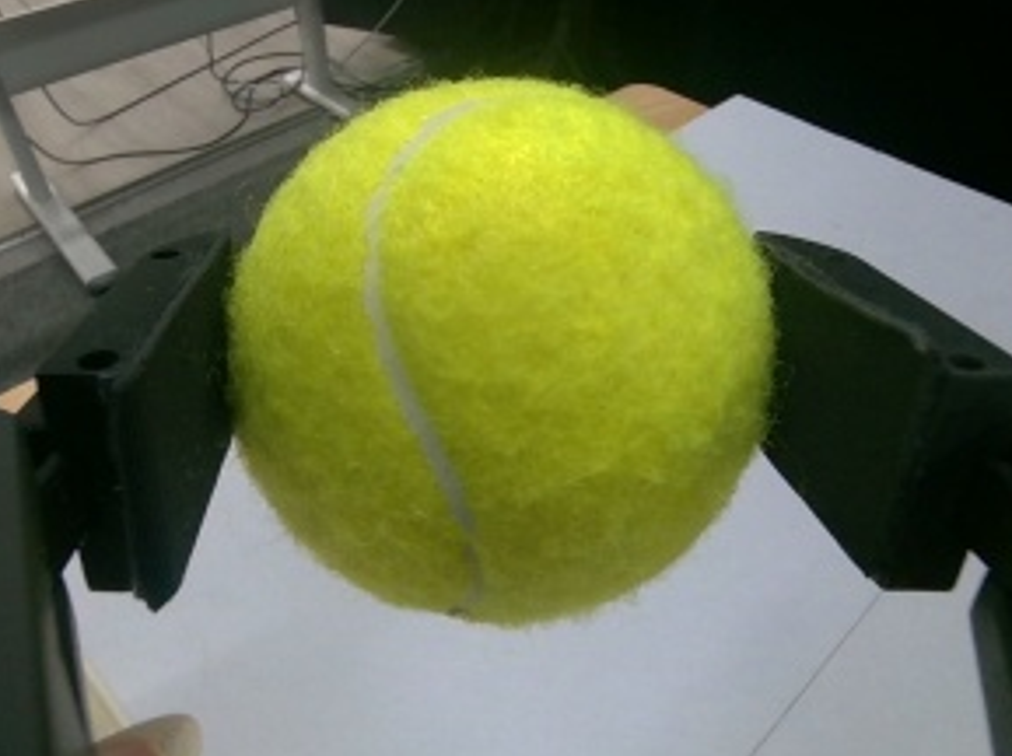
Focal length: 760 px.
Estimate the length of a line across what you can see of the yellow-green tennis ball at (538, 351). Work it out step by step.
Physical size ≈ 6.6 cm
Edge pixels: (232, 351), (772, 351)
Size in the image = 772 - 232 = 540 px
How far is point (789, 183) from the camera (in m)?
0.553
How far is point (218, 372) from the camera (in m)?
0.098
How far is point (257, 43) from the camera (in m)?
2.382
